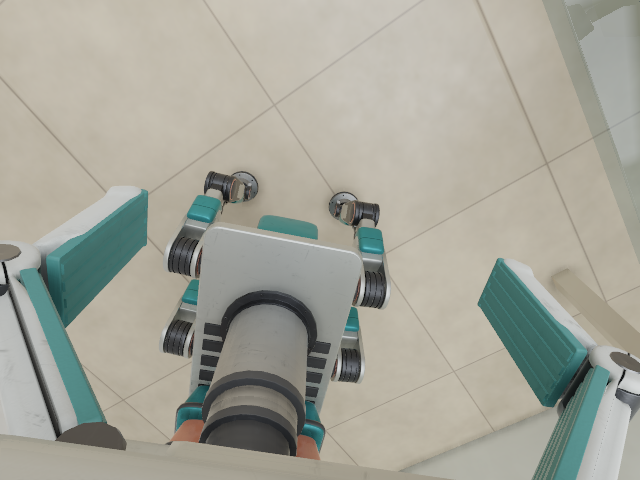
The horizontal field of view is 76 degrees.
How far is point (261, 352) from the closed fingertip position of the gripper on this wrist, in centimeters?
53.1

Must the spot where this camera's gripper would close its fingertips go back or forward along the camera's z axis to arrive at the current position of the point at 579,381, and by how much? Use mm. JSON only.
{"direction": "back", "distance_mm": 49}

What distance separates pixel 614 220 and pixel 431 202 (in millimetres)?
607

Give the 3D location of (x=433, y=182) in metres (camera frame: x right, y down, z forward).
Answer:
(0.355, -0.180, 1.282)

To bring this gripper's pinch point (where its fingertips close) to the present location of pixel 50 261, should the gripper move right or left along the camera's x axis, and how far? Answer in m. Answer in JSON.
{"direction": "left", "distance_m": 0.073}

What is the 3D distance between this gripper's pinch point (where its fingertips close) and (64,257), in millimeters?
94

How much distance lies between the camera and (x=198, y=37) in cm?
111.0

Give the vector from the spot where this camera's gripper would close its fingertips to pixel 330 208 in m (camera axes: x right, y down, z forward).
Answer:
(0.032, -0.104, 1.125)

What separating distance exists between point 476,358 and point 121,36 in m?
1.596

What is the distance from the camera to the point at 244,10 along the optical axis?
1082 millimetres

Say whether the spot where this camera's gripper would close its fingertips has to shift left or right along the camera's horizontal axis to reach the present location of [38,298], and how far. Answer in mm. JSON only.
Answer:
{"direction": "left", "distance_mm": 66}

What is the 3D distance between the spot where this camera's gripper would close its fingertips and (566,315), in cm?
9.1

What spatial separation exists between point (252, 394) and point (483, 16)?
3.582 feet

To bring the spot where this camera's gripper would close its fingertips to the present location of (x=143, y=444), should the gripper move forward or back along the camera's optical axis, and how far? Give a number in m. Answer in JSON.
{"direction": "forward", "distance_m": 0.278}

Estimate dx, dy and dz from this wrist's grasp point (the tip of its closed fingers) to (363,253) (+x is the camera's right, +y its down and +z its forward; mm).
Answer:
(97, 27, 756)

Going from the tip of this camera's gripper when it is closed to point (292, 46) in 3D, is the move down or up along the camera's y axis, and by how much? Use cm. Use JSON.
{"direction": "up", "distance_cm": 53.2}

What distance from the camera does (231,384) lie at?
614mm

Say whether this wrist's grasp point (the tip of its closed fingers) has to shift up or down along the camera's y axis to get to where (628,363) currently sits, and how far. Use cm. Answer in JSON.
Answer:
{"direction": "down", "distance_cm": 3.1}

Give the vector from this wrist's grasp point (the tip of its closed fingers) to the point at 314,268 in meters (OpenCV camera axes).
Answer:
(-0.012, 0.050, 0.606)

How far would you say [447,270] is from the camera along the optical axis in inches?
55.79
